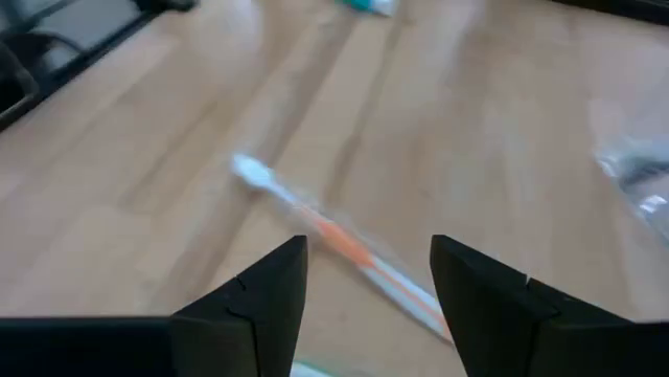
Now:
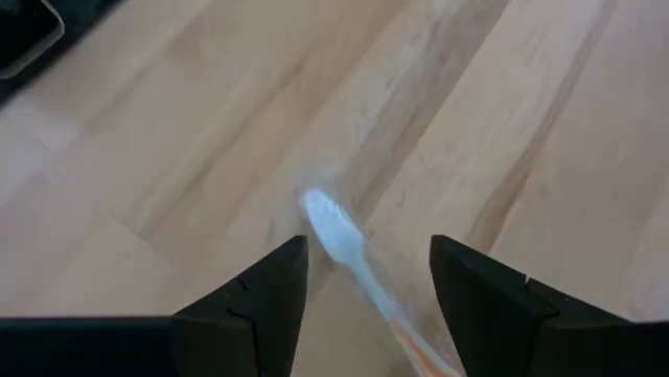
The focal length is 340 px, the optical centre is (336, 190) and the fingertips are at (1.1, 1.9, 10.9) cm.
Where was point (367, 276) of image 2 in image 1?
[279, 191]
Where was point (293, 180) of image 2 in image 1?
[225, 156]
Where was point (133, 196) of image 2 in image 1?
[108, 188]
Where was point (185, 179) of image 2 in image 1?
[147, 170]
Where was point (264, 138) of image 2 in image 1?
[200, 140]
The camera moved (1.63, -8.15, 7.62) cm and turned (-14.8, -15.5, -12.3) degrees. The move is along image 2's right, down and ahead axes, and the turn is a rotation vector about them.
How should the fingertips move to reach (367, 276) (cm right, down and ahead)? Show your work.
Same point in image 1: (279, 191)
Lens distortion: small
Corrected for the turn = (279, 191) rotated by (14.8, 15.5, 12.3) degrees = (382, 99)
Parallax in y = 99 - 276 = -177 px
Pixels from centre = 99 - 190 = -91 px
Depth = (focal length * move down - pixels from centre * move ahead) / parallax = (340 * (-8.15) - (-91) * 7.62) / (-177) = (-2771 - (-693.42)) / (-177) = -2077.58 / (-177) = 11.7 cm
Right of the camera = (x - centre x) * depth / focal length = (367 - 336) * 11.7 / 340 = 1.1 cm
Down from the camera = (y - centre y) * depth / focal length = (276 - 190) * 11.7 / 340 = 3.0 cm
From the fingertips = (right, down, depth) - fingertips = (1.1, 3.0, 11.7) - (1.1, 1.9, 10.9) = (0.0, 1.1, 0.8) cm
Would the fingertips close on that exact spot? maybe
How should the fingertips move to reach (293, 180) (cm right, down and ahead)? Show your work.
Same point in image 1: (225, 156)
Lens distortion: small
Corrected for the turn = (225, 156) rotated by (14.8, 15.5, 12.3) degrees = (336, 53)
Parallax in y = 53 - 180 = -127 px
Pixels from centre = 53 - 190 = -137 px
Depth = (focal length * move down - pixels from centre * move ahead) / parallax = (340 * (-8.15) - (-137) * 7.62) / (-127) = (-2771 - (-1043.94)) / (-127) = -1727.06 / (-127) = 13.6 cm
Right of the camera = (x - centre x) * depth / focal length = (293 - 336) * 13.6 / 340 = -1.7 cm
Down from the camera = (y - centre y) * depth / focal length = (180 - 190) * 13.6 / 340 = -0.4 cm
From the fingertips = (right, down, depth) - fingertips = (-1.7, -0.4, 13.6) - (1.1, 1.9, 10.9) = (-2.8, -2.3, 2.7) cm
Would the fingertips close on that exact spot? no
